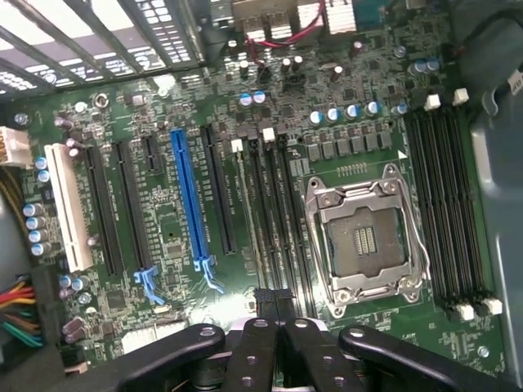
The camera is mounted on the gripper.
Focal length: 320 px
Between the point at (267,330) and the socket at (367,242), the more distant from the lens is the socket at (367,242).
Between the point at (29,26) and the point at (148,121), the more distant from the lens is the point at (148,121).
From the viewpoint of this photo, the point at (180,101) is 0.23 m away.
